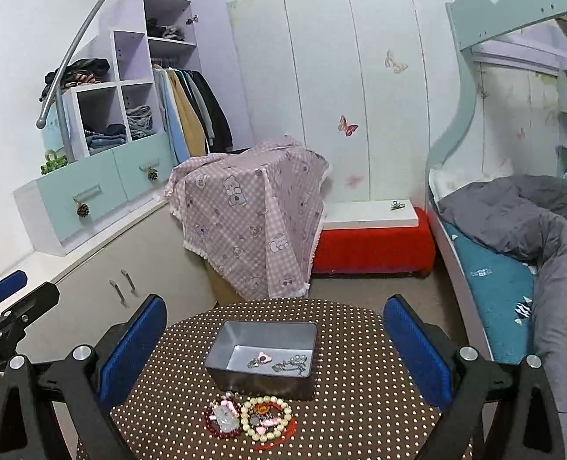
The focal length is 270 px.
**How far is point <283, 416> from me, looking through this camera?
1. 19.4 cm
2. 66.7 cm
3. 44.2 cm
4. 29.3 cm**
4

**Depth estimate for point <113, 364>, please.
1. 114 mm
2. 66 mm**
2

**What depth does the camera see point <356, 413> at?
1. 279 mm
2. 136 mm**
1

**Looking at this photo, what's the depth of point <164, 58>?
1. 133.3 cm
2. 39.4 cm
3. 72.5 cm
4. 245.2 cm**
1

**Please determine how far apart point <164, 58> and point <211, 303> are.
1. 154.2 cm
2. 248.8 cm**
1

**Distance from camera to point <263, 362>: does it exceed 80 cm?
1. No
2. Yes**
1

